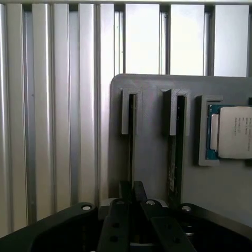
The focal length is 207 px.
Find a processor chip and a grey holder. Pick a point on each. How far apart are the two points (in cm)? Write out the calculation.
Processor chip: pixel (240, 131), depth ≈ 16.3 cm
Grey holder: pixel (152, 157), depth ≈ 17.6 cm
Difference across the image ≈ 7.2 cm
Depth difference = 17.6 − 16.3 = 1.3 cm
Distance = √(difference across the image² + depth difference²) = √(7.2² + 1.3²) = 7.3 cm
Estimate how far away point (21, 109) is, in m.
0.181
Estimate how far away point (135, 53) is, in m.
0.181
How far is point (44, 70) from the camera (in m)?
0.180
